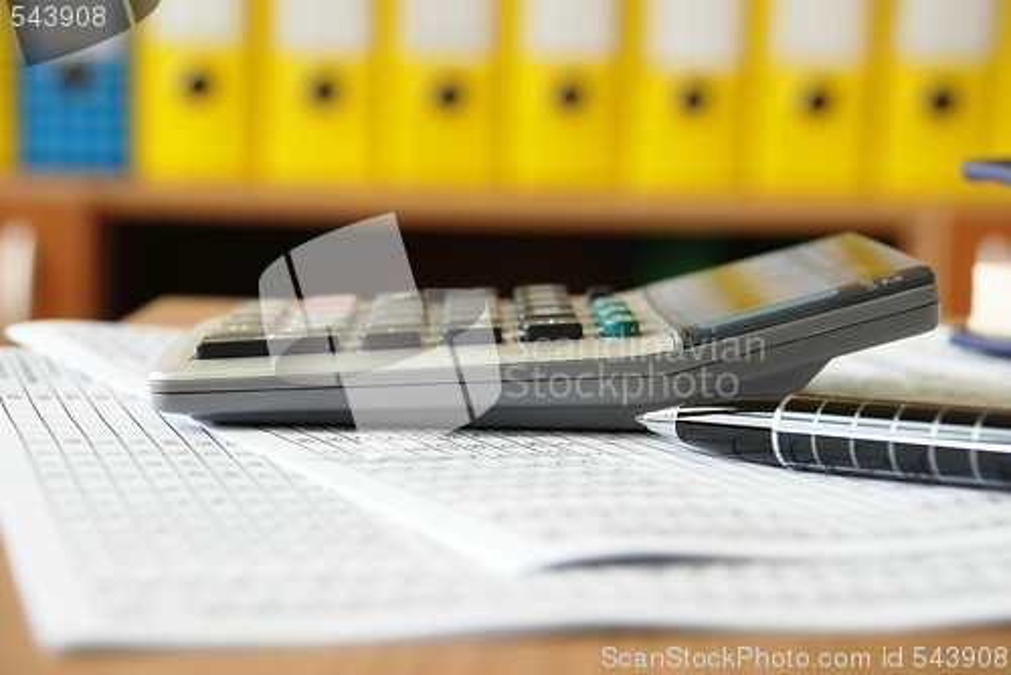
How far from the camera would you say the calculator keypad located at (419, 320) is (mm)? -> 355 millimeters
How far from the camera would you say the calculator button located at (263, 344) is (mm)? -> 341 millimeters
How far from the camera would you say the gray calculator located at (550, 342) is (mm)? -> 340 millimeters
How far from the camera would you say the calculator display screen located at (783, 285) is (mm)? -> 357 millimeters
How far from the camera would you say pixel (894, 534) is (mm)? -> 277 millimeters
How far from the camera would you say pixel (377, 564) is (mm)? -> 262 millimeters
